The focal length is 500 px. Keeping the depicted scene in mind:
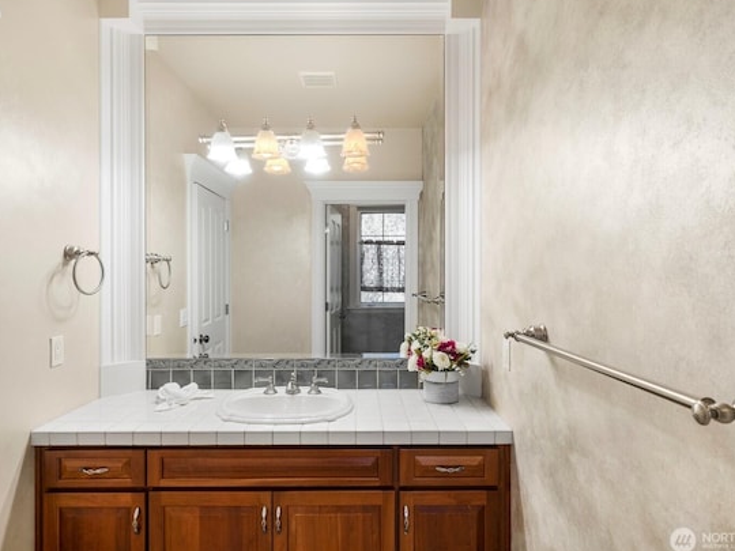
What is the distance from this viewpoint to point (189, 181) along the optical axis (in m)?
2.34

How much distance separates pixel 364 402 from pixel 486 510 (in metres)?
0.63

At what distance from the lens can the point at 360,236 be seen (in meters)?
2.38

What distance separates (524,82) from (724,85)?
901 millimetres

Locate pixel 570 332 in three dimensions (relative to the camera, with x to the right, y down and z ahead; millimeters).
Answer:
(517, 145, 1269)

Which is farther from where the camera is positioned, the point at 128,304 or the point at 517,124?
the point at 128,304

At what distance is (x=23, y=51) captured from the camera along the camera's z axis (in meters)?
1.62

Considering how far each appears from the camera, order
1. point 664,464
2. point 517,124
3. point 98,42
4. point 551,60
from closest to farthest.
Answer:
point 664,464 < point 551,60 < point 517,124 < point 98,42

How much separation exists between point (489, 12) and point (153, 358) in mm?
2108

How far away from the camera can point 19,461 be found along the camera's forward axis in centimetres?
163

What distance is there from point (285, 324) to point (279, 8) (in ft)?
4.70

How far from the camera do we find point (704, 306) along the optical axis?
80 cm

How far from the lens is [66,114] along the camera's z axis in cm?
188

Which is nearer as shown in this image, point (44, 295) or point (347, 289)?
point (44, 295)

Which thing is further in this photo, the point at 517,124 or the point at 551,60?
the point at 517,124

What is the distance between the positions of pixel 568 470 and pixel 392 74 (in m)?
1.81

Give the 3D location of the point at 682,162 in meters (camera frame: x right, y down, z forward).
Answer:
(0.53, -0.19, 0.84)

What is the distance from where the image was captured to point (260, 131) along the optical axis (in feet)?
7.64

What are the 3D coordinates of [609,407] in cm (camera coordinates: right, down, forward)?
(52, 29, 108)

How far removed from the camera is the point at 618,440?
3.44ft

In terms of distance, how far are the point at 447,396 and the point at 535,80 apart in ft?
4.07

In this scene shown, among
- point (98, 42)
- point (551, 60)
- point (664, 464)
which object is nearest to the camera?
point (664, 464)

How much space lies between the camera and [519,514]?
1.67 meters
